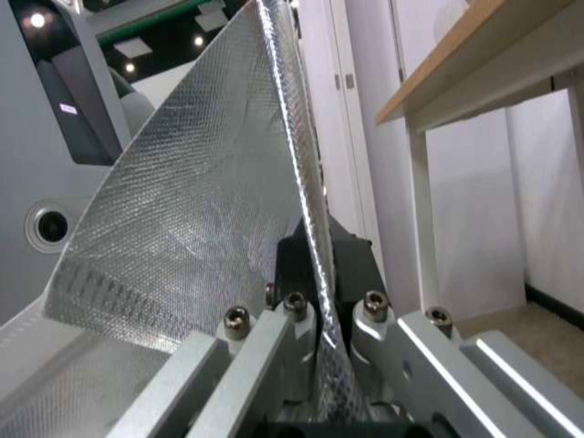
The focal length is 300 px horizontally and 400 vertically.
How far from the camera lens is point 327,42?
110.4cm

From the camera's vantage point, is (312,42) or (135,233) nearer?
(135,233)

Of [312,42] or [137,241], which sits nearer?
[137,241]

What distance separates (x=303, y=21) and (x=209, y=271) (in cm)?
117.9

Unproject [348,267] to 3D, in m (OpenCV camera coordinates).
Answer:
(0.021, 0.014, 0.114)

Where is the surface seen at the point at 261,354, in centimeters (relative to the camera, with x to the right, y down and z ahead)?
(-0.8, 2.6, 7.5)

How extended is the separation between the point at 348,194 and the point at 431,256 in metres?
0.39

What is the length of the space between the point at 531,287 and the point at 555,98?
62.6 centimetres

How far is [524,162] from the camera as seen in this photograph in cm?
122.3

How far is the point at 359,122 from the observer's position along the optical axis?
1.15m

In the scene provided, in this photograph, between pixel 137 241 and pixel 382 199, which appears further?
pixel 382 199

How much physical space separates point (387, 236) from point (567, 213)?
0.64 metres

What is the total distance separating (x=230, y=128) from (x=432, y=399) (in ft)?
0.43

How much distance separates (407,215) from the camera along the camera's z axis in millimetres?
1321

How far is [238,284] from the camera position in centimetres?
17.1

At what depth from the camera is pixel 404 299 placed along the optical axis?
1398 mm

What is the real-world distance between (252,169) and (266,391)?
0.11 meters

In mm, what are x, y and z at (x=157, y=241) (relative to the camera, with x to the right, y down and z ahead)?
(-72, 8, 156)

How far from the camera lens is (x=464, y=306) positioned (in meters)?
1.33

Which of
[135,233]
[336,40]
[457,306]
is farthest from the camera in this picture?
[457,306]

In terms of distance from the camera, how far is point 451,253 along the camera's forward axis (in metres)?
1.32

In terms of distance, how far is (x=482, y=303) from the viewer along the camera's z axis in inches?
52.29

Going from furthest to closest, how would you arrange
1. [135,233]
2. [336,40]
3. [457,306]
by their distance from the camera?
[457,306], [336,40], [135,233]
